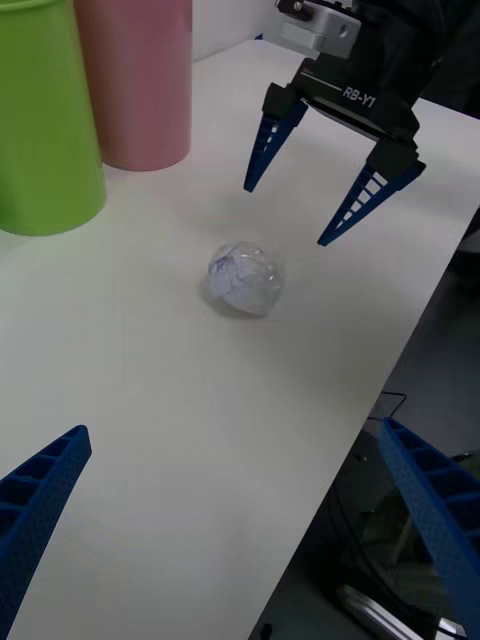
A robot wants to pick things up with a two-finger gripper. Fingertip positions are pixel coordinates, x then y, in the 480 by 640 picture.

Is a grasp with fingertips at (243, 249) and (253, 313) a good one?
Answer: Yes

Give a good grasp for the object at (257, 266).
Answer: [[204, 282], [287, 276]]

